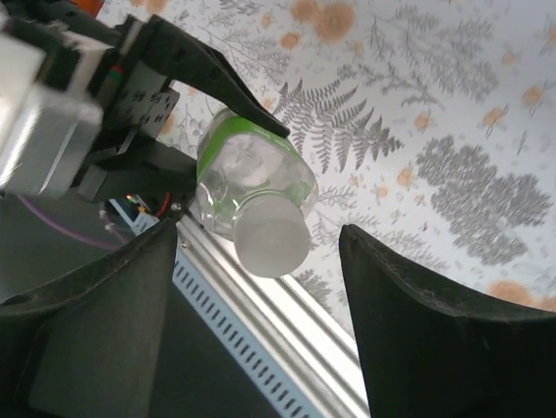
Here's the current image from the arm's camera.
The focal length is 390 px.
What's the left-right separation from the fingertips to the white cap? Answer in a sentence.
The left/right displacement of the white cap relative to the tool tip is 0.2 inches right.
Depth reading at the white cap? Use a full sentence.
The distance between the camera and the white cap comes out to 6.3 inches.
